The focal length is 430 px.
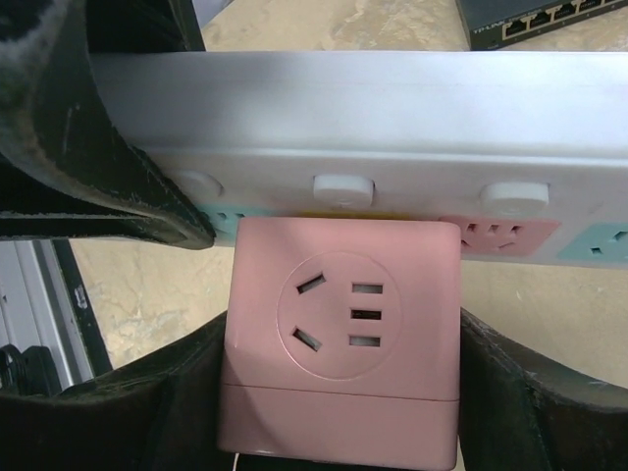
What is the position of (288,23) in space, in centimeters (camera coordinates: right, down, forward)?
(-2.0, -17.5, 35.5)

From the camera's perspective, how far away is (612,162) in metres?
0.08

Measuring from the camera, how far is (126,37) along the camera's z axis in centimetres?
11.1

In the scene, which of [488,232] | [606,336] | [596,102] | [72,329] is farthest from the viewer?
[72,329]

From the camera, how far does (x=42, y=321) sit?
1.210 feet

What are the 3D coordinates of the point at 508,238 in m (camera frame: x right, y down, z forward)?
(0.054, 0.001, 0.114)

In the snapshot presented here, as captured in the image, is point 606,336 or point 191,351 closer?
point 191,351

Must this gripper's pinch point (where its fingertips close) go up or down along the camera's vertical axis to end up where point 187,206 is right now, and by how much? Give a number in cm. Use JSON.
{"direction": "up", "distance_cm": 3.6}

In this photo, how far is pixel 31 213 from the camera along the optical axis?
10.5cm

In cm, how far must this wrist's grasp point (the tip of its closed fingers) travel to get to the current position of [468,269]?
12.0

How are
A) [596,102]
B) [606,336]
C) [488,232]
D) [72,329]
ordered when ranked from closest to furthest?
[596,102], [488,232], [606,336], [72,329]

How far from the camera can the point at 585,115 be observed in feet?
0.27

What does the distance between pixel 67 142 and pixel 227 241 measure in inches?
3.40

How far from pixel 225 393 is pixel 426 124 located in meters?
0.07

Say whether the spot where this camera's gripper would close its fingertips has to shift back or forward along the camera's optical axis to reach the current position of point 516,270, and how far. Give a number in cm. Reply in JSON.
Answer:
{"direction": "forward", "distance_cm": 8.0}

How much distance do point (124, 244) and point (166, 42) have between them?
27.2cm

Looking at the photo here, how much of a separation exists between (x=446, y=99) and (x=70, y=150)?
70 mm

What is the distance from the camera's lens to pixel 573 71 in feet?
0.28

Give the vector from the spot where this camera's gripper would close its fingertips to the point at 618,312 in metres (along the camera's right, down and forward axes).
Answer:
(0.142, 0.011, 0.053)

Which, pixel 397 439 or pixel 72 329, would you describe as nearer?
pixel 397 439

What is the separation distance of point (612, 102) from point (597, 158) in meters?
0.01

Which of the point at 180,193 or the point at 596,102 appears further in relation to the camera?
the point at 180,193

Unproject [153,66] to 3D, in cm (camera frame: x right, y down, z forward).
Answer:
(-3.8, -4.1, 10.7)

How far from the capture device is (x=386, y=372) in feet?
0.31

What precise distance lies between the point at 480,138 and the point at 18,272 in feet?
1.42

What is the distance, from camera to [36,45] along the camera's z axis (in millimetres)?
43

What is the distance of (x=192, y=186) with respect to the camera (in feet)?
0.37
